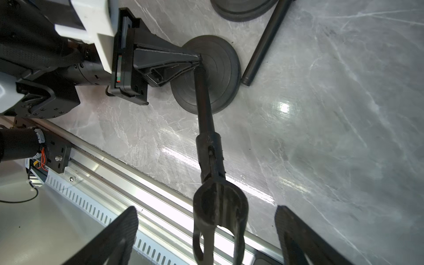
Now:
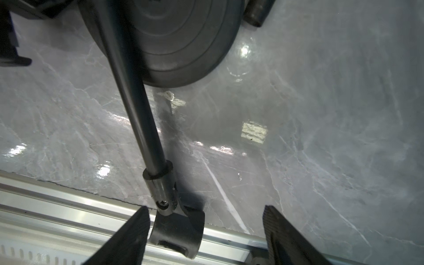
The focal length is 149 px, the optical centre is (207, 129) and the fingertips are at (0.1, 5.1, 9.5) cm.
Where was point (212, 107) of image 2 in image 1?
[225, 127]
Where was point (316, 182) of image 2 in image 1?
[304, 190]
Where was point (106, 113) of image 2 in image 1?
[170, 128]
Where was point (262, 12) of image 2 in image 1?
[248, 80]
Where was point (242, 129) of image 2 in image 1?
[243, 142]
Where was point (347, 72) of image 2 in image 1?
[309, 109]
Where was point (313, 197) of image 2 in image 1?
[304, 204]
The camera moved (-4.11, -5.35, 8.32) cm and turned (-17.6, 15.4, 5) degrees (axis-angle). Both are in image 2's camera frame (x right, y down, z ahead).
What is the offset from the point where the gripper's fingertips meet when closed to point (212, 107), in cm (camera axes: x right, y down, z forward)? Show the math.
Match in image 1: (225, 127)
Lens distortion: small
Corrected for the turn = (225, 127) rotated by (17.6, -15.4, -5) degrees = (182, 79)
Shift in x = 182 - 212 = -30 px
Pixels from centre = 182 - 207 = -25 px
Depth = (focal length * move right - pixels from centre * move ahead) / shift = (149 * (-4.11) - (-25) * 8.32) / (-30) = (-612.39 - (-208)) / (-30) = -404.39 / (-30) = 13.5 cm
Right of the camera: about 0.5 cm
Down from the camera: about -1.8 cm
Offset = (right, down, depth) - fingertips = (0.5, -1.8, 13.5) - (0.1, 5.1, 9.5) = (0.4, -6.9, 4.0) cm
Between the fingers? no
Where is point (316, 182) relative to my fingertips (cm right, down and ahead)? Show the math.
Match in image 1: (304, 190)
Lens distortion: small
Corrected for the turn = (304, 190) rotated by (17.6, -15.4, -5) degrees = (253, 132)
Shift in x = 253 - 316 = -63 px
Pixels from centre = 253 - 207 = 46 px
Depth = (focal length * move right - pixels from centre * move ahead) / shift = (149 * (-4.11) - 46 * 8.32) / (-63) = (-612.39 - 382.72) / (-63) = -995.11 / (-63) = 15.8 cm
Right of the camera: about 11.6 cm
Down from the camera: about 5.3 cm
Offset = (right, down, depth) - fingertips = (11.6, 5.3, 15.8) - (0.1, 5.1, 9.5) = (11.5, 0.2, 6.3) cm
Between the fingers? no
